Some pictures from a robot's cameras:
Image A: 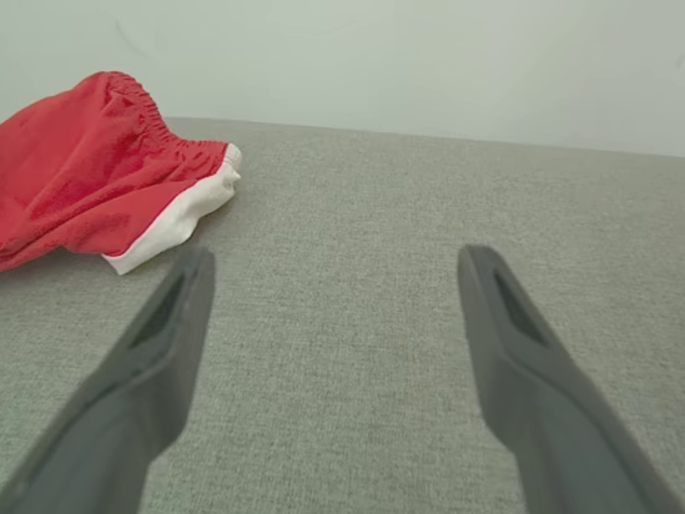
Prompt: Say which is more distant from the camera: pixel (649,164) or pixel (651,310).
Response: pixel (649,164)

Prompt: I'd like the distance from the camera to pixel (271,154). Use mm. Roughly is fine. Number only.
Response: 415

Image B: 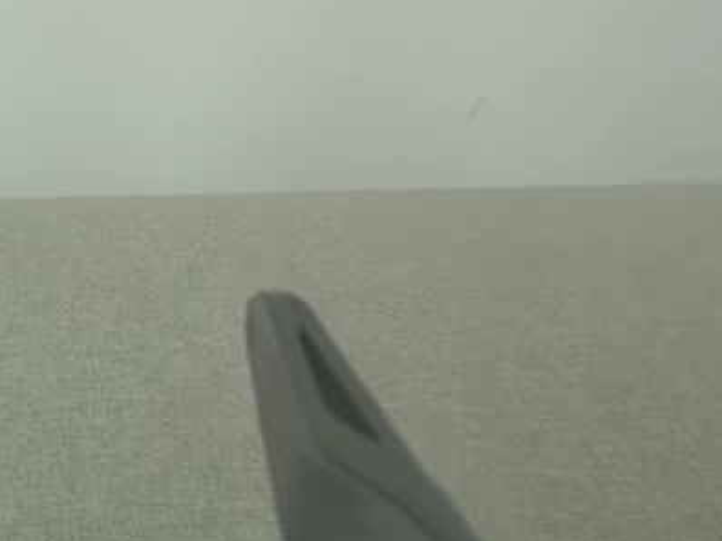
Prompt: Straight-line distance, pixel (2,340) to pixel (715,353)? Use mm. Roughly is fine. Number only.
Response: 263

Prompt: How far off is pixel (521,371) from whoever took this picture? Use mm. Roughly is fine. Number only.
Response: 347

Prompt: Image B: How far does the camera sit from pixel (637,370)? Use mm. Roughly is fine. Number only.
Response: 358

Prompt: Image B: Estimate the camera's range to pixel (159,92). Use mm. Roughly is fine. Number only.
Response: 612

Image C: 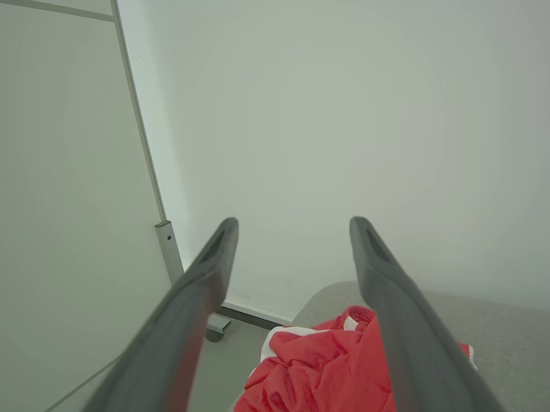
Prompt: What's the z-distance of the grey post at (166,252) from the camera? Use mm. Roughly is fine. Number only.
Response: 863

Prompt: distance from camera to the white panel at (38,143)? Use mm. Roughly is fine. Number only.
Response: 585

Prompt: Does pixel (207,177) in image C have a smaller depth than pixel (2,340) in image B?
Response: No

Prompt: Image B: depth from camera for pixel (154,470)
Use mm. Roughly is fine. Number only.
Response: 271

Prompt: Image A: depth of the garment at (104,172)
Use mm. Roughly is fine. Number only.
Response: 300

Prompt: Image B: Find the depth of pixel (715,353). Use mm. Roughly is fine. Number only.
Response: 377

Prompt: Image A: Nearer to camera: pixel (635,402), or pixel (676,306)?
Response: pixel (635,402)

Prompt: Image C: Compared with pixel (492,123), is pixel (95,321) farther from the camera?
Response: Yes

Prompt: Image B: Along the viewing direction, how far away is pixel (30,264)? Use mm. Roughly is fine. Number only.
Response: 376

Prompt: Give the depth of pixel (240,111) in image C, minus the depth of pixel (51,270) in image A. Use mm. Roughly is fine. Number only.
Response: 409

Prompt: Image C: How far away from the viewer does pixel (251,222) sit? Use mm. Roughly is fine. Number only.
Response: 779

